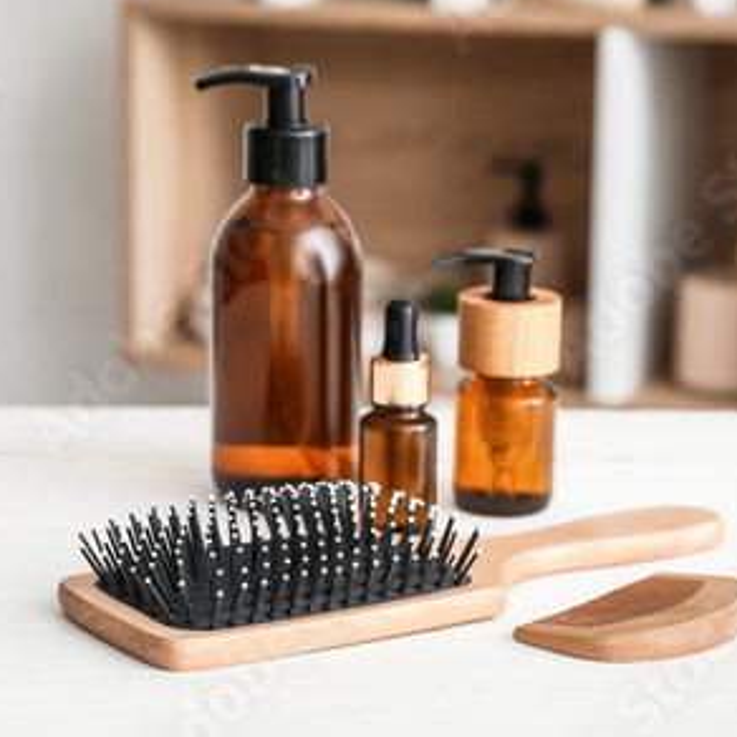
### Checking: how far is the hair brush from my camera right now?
96.7 centimeters

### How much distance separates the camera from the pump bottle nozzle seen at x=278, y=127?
108.7 centimeters

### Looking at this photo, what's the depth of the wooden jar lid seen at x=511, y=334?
107.2 centimeters

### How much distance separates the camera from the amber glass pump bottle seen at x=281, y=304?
110.4 centimeters

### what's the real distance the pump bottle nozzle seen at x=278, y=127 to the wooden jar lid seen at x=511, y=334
12.8 centimeters

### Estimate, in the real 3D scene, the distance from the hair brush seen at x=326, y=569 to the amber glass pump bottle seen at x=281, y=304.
17.0 centimeters

